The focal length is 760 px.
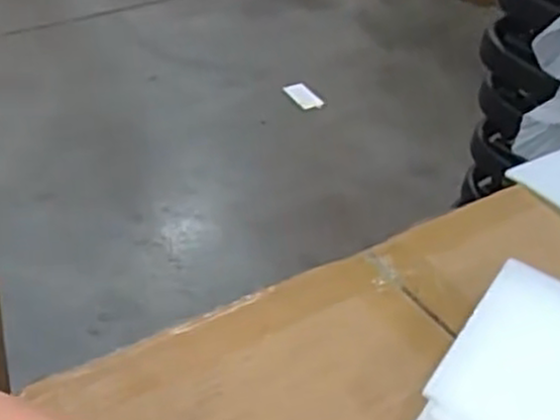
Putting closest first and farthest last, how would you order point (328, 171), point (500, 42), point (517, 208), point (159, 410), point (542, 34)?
point (159, 410), point (517, 208), point (542, 34), point (500, 42), point (328, 171)

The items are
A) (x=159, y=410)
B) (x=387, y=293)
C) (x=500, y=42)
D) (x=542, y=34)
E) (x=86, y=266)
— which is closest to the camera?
(x=159, y=410)

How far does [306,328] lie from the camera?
49.9 centimetres

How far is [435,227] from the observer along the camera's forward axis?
1.962 ft

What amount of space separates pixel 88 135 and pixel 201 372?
1.201 meters

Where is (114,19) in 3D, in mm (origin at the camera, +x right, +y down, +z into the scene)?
(-441, -506, 1991)

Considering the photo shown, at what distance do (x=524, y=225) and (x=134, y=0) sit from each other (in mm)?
1797

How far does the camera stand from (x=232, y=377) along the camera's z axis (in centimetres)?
46.1

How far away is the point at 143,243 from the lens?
133.5cm

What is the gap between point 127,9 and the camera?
212.7 centimetres

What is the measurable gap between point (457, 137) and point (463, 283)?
115.2 cm

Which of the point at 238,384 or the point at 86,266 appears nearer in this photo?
the point at 238,384

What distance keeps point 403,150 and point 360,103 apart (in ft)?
0.682

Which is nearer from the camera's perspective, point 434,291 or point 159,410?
point 159,410

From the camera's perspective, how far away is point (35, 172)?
4.917 feet

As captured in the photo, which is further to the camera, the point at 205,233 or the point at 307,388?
the point at 205,233

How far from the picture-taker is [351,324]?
0.506 meters

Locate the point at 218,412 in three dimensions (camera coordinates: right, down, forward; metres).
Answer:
(-0.036, 0.116, 0.441)

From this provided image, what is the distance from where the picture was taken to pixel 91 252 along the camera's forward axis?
4.299 feet

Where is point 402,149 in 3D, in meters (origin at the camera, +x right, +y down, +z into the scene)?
(0.260, -0.130, 1.658)

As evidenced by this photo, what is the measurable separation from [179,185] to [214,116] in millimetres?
275

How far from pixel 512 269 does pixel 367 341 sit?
0.105 meters

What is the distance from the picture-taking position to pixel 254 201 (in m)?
1.471
